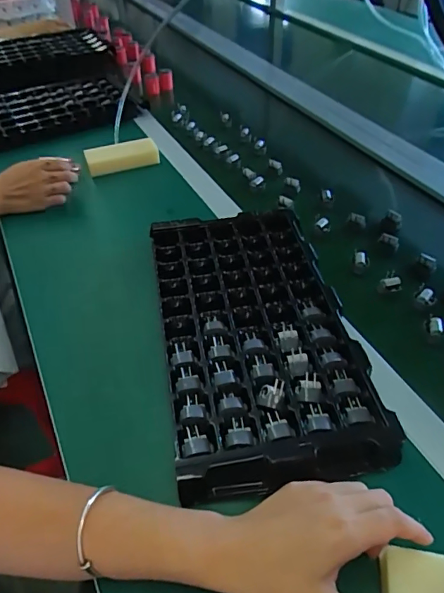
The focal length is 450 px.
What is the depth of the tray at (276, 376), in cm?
50.9
